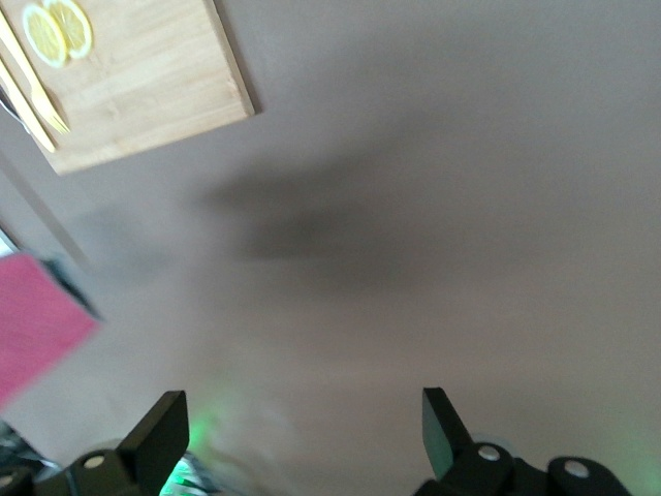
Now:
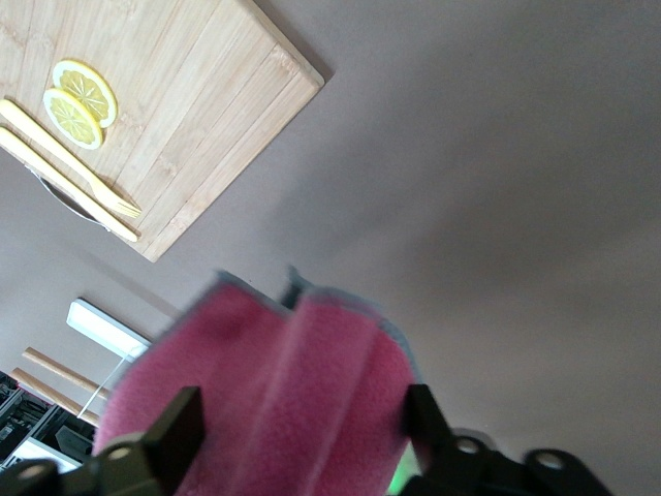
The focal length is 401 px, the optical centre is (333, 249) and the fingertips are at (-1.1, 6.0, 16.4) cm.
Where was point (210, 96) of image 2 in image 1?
[171, 82]
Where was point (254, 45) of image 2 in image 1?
[217, 70]
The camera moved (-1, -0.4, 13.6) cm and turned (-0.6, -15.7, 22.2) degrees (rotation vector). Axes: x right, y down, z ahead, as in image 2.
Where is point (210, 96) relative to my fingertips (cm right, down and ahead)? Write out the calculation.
Match in image 1: (171, 82)
Lens distortion: small
Without the rotation = (171, 82) rotated by (0.6, 15.7, -22.2) degrees = (240, 139)
Disparity in y = 139 - 96 = 43 px
Pixels from centre = 139 - 249 = -110 px
Depth = (focal length * move down - pixels from centre * move ahead) / disparity = (401 * (-0.4) - (-110) * 13.6) / 43 = (-160.4 - (-1496)) / 43 = 1335.6 / 43 = 31.1 cm
Right of the camera = (x - centre x) * depth / focal length = (210 - 333) * 31.1 / 401 = -9.5 cm
Down from the camera = (y - centre y) * depth / focal length = (96 - 249) * 31.1 / 401 = -11.9 cm
From the fingertips = (right, down, depth) - fingertips = (-9.5, -11.9, 31.1) - (-1.1, 6.0, 16.4) = (-8.4, -17.9, 14.7) cm
Between the fingers? no
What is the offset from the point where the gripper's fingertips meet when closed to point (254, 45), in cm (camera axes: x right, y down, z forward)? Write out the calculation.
Match in image 1: (217, 70)
Lens distortion: small
Without the rotation = (217, 70) rotated by (0.6, 15.7, -22.2) degrees = (271, 110)
Disparity in y = 110 - 45 = 65 px
Pixels from centre = 110 - 249 = -139 px
Depth = (focal length * move down - pixels from centre * move ahead) / disparity = (401 * (-0.4) - (-139) * 13.6) / 65 = (-160.4 - (-1890.4)) / 65 = 1730 / 65 = 26.6 cm
Right of the camera = (x - centre x) * depth / focal length = (254 - 333) * 26.6 / 401 = -5.2 cm
Down from the camera = (y - centre y) * depth / focal length = (45 - 249) * 26.6 / 401 = -13.5 cm
From the fingertips = (right, down, depth) - fingertips = (-5.2, -13.5, 26.6) - (-1.1, 6.0, 16.4) = (-4.1, -19.5, 10.2) cm
Between the fingers? no
